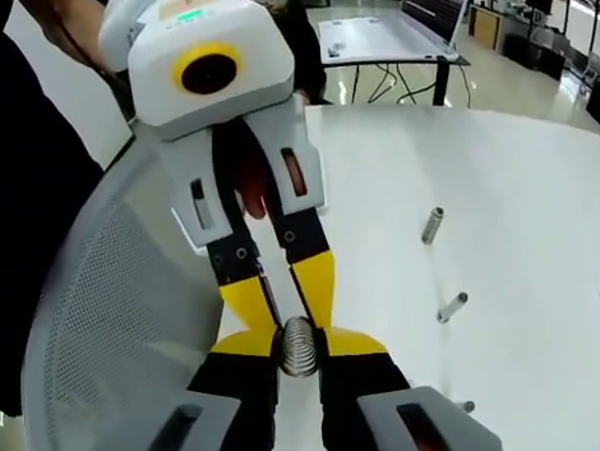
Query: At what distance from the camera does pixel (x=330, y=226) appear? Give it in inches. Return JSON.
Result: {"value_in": 14.1}
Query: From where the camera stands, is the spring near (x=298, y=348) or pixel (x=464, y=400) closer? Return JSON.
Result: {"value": "spring near (x=298, y=348)"}
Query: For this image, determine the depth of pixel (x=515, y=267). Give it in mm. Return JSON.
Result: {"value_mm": 277}
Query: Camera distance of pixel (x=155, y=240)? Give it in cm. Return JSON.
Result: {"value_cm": 29.1}
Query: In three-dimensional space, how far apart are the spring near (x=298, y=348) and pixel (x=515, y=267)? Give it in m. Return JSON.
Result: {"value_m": 0.337}
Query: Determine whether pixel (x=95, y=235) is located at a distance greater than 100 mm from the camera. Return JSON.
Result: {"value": true}
